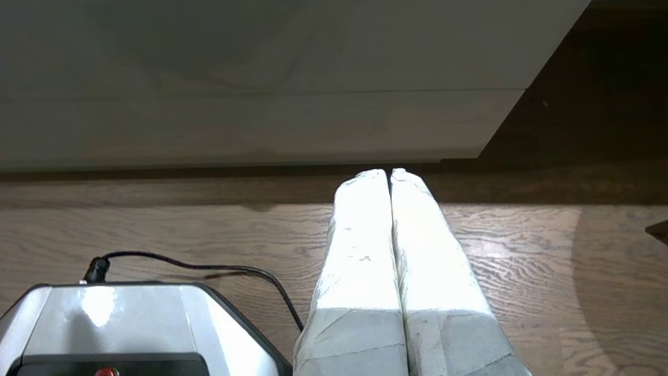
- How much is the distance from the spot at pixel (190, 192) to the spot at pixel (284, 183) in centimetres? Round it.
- Around 19 cm, point to point.
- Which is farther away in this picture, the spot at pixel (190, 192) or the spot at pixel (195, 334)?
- The spot at pixel (190, 192) is farther.
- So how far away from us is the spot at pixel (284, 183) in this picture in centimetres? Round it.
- 91 cm or so.
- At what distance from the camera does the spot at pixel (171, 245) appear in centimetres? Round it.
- That's 88 cm.
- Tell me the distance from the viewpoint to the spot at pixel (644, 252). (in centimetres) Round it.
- Depth: 86 cm.
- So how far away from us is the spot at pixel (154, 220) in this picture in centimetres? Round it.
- I'd estimate 90 cm.
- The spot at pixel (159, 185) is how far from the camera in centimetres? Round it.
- Its depth is about 92 cm.
